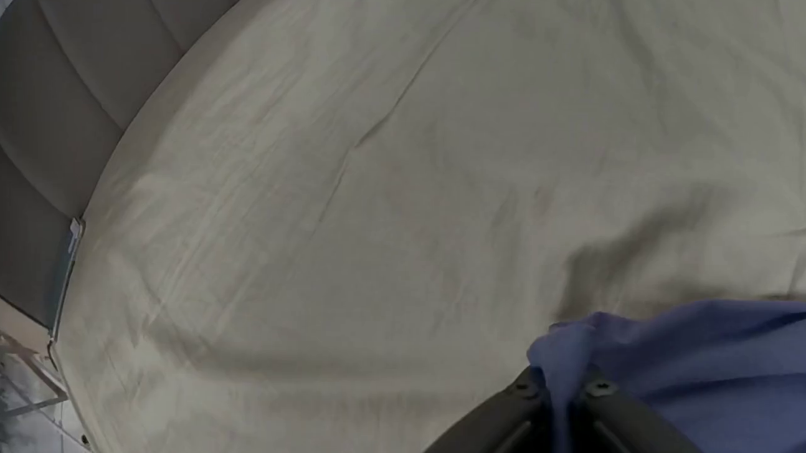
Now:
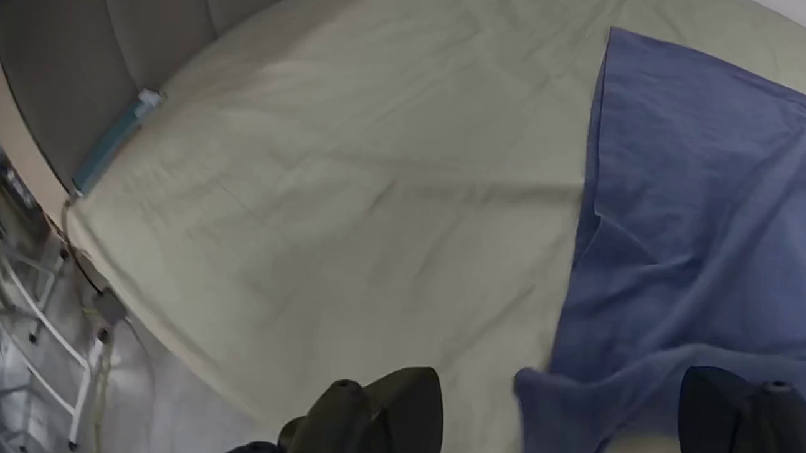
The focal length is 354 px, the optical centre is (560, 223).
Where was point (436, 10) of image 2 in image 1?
[281, 46]
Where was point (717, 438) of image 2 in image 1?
on the gripper
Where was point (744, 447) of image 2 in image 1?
on the gripper
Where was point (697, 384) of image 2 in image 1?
on the gripper
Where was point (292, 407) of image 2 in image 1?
out of view
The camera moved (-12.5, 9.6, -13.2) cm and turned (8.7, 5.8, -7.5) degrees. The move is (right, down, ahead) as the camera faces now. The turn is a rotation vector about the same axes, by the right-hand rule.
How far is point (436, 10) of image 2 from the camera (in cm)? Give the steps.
Match in image 1: (281, 46)
Lens distortion: too large to triangulate
Estimated depth ≈ 38.5 cm
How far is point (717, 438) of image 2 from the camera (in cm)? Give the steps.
Match in image 1: it moves with the camera, so can't triangulate
Estimated depth ≈ 7.5 cm
